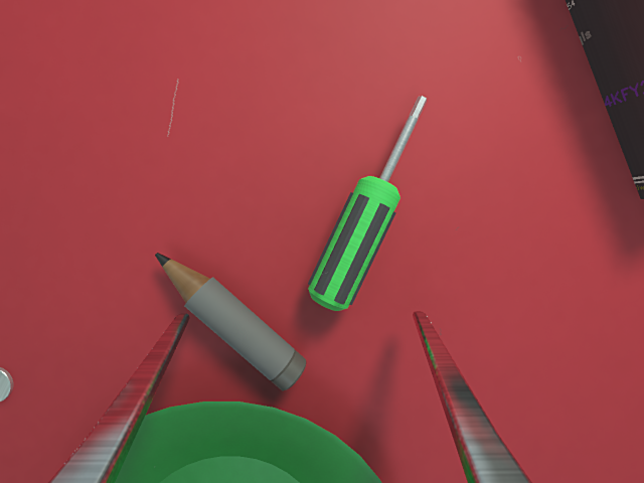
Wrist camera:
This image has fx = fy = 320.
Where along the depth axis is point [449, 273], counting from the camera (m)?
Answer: 0.163 m
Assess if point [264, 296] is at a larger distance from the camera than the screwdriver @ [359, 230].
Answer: yes
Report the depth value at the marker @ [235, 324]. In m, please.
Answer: 0.143 m
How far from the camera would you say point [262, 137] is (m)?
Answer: 0.154 m
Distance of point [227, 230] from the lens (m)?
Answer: 0.157 m
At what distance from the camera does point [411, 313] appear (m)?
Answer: 0.164 m
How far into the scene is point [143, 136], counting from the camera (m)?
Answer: 0.152 m
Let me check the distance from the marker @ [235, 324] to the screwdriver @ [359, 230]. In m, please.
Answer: 0.070 m
